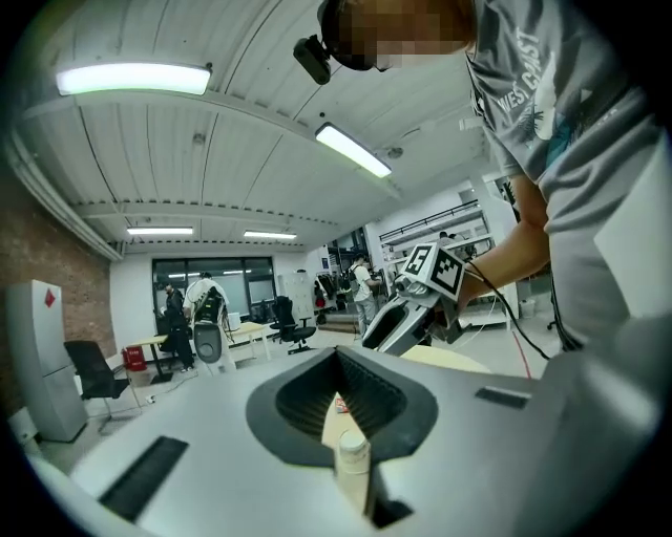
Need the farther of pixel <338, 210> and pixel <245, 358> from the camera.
pixel <338, 210>
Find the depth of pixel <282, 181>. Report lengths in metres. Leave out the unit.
2.36
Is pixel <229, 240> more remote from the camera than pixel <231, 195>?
yes
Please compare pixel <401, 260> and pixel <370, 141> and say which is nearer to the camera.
pixel <370, 141>
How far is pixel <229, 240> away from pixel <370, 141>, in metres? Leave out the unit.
4.39
